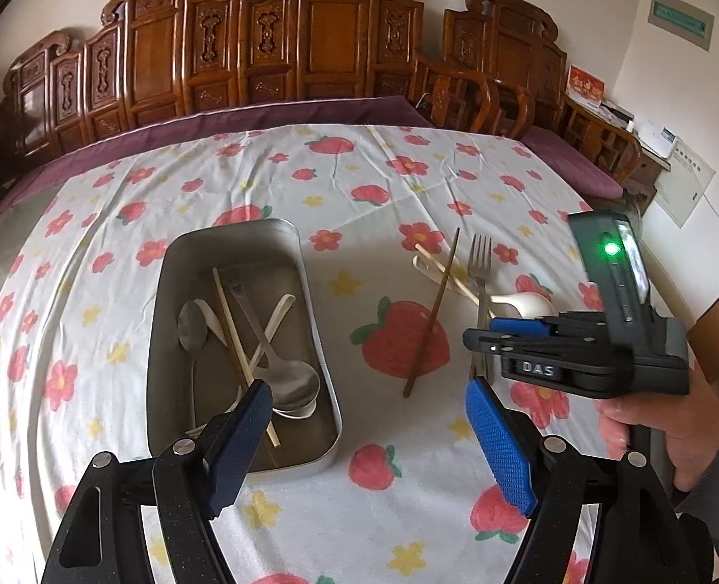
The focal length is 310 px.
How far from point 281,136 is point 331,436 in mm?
508

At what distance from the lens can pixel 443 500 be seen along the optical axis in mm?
180

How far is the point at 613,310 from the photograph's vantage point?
0.126m

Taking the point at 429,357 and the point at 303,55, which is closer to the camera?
the point at 429,357

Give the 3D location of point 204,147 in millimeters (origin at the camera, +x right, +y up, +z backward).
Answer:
(-286, 266, -480)

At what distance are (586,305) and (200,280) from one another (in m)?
0.440

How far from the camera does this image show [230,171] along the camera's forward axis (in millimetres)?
424

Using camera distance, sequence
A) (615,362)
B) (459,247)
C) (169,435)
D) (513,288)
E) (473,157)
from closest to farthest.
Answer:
1. (615,362)
2. (169,435)
3. (513,288)
4. (459,247)
5. (473,157)

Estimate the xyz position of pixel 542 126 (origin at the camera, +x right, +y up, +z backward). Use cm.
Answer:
(89.9, 83.5, -120.6)

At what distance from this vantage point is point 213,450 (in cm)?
7.1

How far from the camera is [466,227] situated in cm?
37.8

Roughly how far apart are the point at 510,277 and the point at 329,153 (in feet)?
1.105

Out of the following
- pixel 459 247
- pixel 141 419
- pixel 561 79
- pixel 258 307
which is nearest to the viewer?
pixel 141 419

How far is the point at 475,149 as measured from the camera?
0.560m

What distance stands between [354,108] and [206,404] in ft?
3.367

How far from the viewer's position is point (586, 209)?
0.484 meters

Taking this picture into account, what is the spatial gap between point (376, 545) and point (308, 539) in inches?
1.80

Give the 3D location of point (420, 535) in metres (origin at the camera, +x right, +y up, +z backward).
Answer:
(0.040, -0.165, -0.163)

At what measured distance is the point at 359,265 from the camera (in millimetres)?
317

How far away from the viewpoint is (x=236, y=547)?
0.145m

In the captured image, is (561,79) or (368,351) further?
(561,79)

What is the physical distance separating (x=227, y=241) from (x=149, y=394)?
15.9 cm

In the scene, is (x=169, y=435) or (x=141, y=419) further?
(x=141, y=419)
